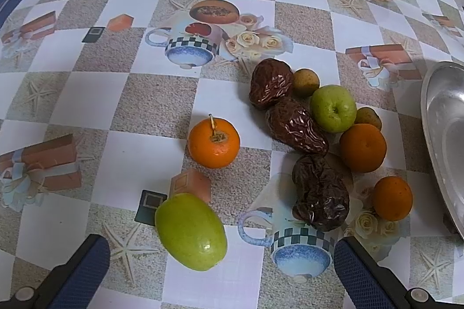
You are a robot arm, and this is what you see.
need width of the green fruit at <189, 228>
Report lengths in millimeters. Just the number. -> 49
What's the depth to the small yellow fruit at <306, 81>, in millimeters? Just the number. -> 212
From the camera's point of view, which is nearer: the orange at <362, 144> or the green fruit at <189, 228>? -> green fruit
